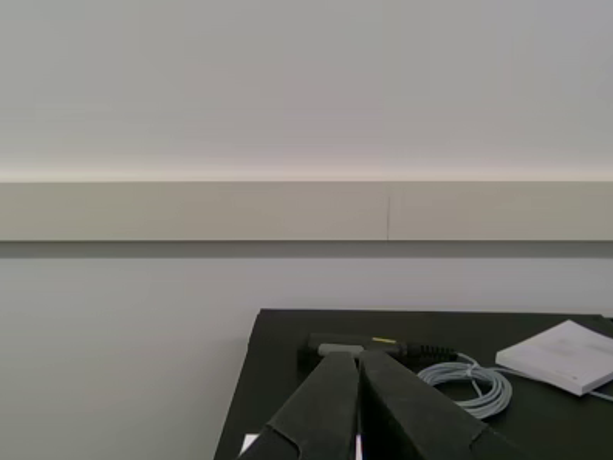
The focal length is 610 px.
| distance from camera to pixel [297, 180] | 1.111 metres. |
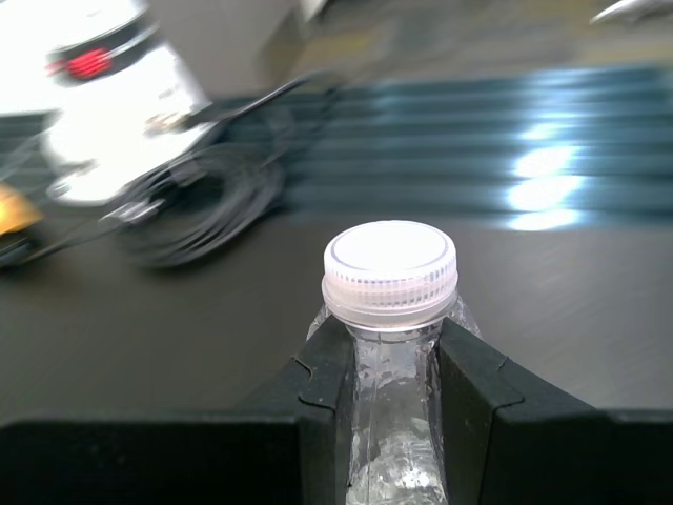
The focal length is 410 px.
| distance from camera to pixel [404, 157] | 0.427 metres. |
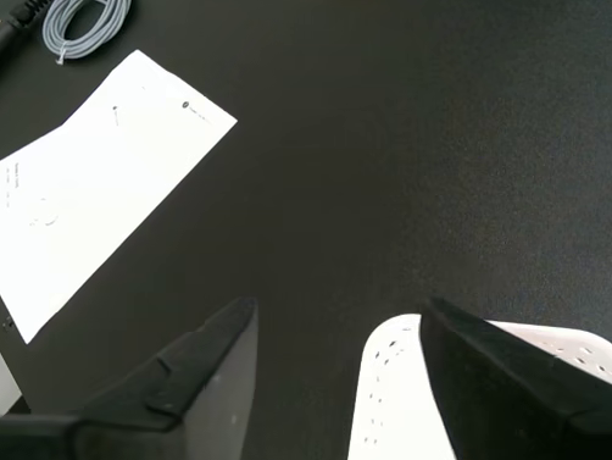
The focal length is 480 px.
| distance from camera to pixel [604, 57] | 0.369 metres. |
